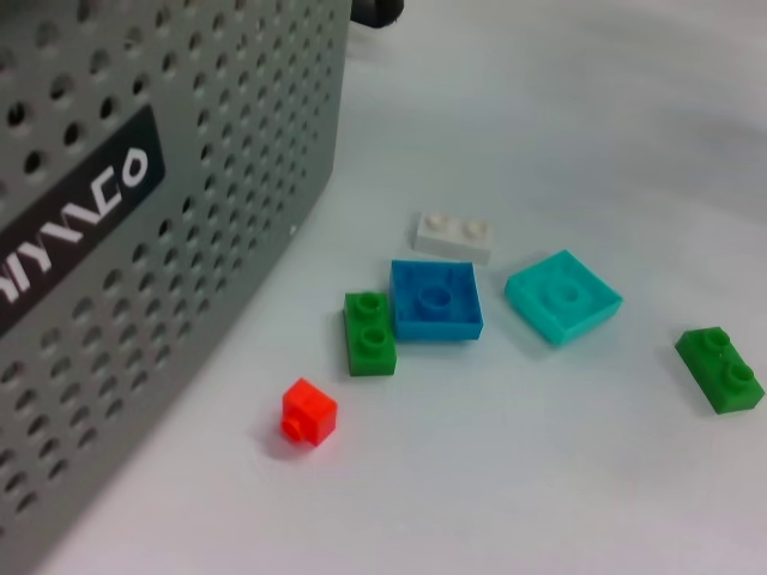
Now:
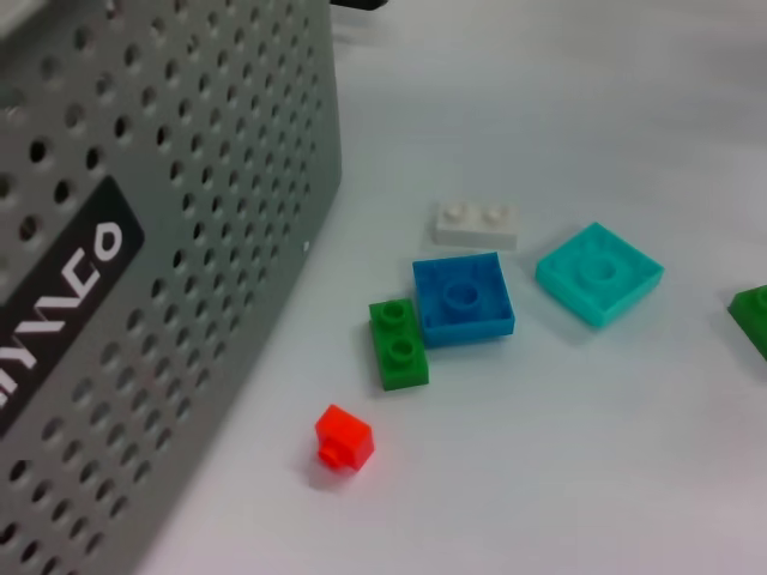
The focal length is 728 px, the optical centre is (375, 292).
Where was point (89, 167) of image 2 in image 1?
[134, 91]
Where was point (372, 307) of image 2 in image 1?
[348, 295]
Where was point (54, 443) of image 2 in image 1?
[47, 354]
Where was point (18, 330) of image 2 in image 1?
[43, 229]
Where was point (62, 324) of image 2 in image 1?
[80, 236]
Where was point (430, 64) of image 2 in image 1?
[426, 86]
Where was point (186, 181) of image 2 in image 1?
[209, 131]
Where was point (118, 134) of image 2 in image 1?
[164, 68]
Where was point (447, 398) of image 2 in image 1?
[410, 391]
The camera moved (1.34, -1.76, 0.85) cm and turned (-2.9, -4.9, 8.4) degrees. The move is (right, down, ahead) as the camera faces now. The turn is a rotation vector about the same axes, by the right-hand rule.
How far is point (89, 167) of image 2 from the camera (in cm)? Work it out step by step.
Match in image 1: (134, 91)
Lens distortion: small
Corrected for the turn = (134, 91) rotated by (2.9, 4.9, -8.4) degrees = (169, 89)
Disparity in x = 169 − 89 = 80 px
Pixels from centre = 169 − 375 = -206 px
Depth = (focal length × move right − pixels from centre × move ahead) ÷ disparity = (728 × 1.34 − (-206) × 0.85) ÷ 80 = (975.52 − (-175.1)) ÷ 80 = 1150.62 ÷ 80 = 14.4 cm
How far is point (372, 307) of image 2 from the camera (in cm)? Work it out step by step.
Match in image 1: (348, 295)
Lens distortion: small
Corrected for the turn = (348, 295) rotated by (2.9, 4.9, -8.4) degrees = (408, 258)
Disparity in y = 258 − 307 = -49 px
Pixels from centre = 258 − 292 = -34 px
Depth = (focal length × move down − pixels from centre × move ahead) ÷ disparity = (728 × (-1.76) − (-34) × 0.85) ÷ (-49) = (-1281.28 − (-28.9)) ÷ (-49) = -1252.38 ÷ (-49) = 25.6 cm
